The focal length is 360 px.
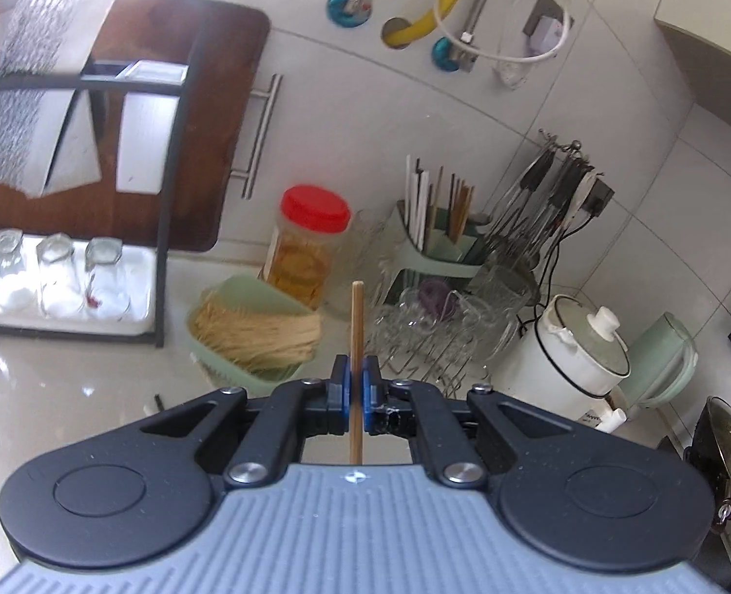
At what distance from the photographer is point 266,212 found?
0.507 meters

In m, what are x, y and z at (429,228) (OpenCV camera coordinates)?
(0.098, -0.104, 0.551)

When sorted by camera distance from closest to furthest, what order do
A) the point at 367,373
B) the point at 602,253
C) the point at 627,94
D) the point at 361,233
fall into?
the point at 367,373 < the point at 361,233 < the point at 627,94 < the point at 602,253

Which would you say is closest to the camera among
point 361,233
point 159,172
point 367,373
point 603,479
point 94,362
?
point 603,479

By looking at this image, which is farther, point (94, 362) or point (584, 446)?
point (94, 362)

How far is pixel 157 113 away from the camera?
22.3cm

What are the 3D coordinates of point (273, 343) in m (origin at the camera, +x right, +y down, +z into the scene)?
(-0.097, 0.049, 0.377)

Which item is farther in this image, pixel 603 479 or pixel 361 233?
pixel 361 233

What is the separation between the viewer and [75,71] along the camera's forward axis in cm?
16.6

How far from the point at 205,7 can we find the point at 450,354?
1.736 ft

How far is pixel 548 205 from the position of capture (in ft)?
1.859

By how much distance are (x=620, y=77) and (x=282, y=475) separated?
2.853ft

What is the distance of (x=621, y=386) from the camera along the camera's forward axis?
26.20 inches

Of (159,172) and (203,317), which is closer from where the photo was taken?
(159,172)

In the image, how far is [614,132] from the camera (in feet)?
2.053

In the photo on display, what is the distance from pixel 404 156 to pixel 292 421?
50.3cm

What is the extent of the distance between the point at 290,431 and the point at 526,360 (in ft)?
1.621

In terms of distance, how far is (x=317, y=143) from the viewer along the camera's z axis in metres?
0.458

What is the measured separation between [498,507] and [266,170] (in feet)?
1.578

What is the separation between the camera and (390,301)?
0.552 m

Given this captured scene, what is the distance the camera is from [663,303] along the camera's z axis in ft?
2.639

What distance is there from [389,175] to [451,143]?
0.114 m

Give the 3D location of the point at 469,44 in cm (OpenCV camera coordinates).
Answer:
(14.1, -33.2, 38.7)
